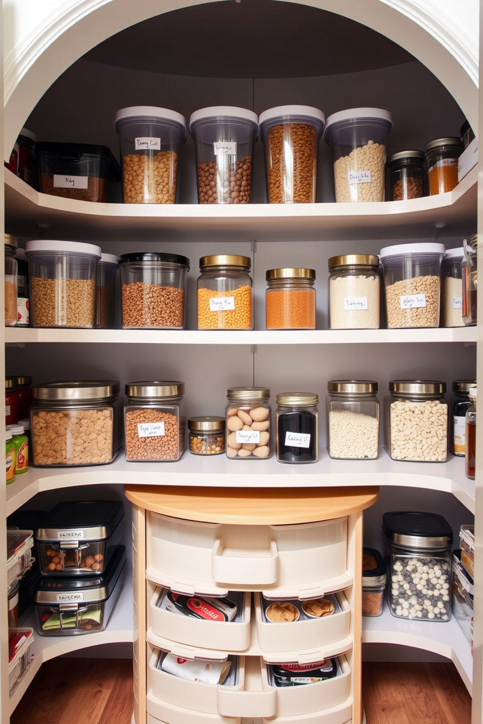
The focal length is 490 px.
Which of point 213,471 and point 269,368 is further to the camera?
point 269,368

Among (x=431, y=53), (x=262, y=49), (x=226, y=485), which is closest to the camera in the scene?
(x=431, y=53)

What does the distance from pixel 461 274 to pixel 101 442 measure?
118cm

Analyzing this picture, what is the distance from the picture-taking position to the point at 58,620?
150 centimetres

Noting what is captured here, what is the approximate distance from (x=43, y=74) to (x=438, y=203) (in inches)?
41.4

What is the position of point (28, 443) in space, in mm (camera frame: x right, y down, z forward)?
(-673, 258, 1548)

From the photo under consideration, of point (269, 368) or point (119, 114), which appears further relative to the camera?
point (269, 368)

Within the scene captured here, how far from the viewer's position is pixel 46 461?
1.46 metres

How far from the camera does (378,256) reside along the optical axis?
1.56 meters

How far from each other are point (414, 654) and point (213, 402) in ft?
3.93

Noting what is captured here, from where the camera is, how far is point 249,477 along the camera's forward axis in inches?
54.4

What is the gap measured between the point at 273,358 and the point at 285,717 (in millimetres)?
1078

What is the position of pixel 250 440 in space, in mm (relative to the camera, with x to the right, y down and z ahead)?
(29, 240, 1494)

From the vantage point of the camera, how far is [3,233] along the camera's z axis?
100 cm

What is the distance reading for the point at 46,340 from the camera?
1.36 metres

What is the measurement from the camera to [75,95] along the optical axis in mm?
1786

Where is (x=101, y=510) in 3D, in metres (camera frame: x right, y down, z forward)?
(-0.48, 0.51, 1.67)

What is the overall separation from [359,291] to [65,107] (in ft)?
4.18

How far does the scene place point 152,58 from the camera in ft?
5.59

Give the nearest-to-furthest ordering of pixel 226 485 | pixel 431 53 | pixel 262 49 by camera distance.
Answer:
1. pixel 431 53
2. pixel 226 485
3. pixel 262 49

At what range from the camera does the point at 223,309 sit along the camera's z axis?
1446 mm

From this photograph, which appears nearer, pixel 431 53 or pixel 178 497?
pixel 431 53

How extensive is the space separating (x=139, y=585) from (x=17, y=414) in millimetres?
640
